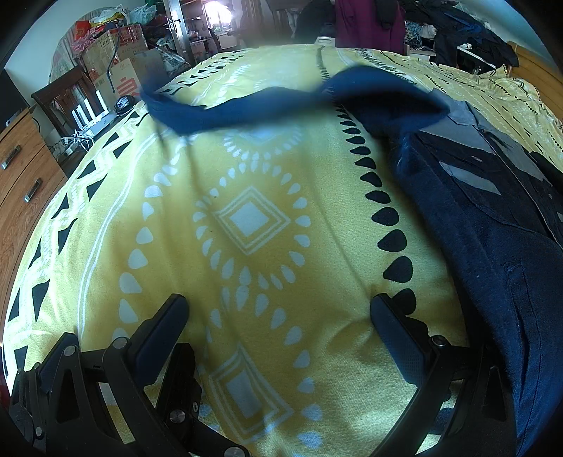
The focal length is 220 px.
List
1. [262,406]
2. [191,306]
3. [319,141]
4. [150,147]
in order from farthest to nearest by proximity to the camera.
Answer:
1. [150,147]
2. [319,141]
3. [191,306]
4. [262,406]

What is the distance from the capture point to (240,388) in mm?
69

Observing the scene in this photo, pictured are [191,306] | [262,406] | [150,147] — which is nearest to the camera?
[262,406]

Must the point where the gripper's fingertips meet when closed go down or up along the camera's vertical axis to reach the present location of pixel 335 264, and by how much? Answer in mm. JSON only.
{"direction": "up", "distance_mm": 23}

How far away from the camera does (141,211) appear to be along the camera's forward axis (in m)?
0.128

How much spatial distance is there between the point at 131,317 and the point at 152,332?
0.126 feet

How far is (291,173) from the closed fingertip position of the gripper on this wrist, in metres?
0.075

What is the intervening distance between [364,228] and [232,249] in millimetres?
67

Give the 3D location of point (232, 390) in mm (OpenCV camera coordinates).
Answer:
(-19, 63, 69)

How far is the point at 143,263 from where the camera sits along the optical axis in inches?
4.13

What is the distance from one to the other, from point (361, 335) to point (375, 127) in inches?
6.01

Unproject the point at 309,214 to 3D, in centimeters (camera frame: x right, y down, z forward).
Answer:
(1.6, -1.0, 11.2)

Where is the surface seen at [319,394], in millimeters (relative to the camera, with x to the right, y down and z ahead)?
(15, 61, 64)

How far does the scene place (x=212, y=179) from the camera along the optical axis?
0.449 feet

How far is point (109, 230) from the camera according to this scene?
12.2 cm

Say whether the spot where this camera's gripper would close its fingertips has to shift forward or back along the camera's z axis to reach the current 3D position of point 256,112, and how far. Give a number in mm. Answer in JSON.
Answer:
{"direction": "forward", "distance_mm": 47}

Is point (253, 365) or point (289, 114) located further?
point (289, 114)

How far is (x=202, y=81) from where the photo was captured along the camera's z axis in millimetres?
347

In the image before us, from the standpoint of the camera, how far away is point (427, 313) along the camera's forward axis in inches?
3.01

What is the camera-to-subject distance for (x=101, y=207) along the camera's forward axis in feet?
0.469

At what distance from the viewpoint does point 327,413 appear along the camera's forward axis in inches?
2.34

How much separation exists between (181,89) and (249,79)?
0.482 feet

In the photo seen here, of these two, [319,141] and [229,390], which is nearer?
[229,390]

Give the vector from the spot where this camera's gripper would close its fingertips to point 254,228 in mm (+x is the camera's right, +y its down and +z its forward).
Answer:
(-14, -39, -18)

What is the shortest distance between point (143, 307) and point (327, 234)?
100 millimetres

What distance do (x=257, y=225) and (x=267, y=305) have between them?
4.2cm

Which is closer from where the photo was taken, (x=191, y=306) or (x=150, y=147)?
(x=191, y=306)
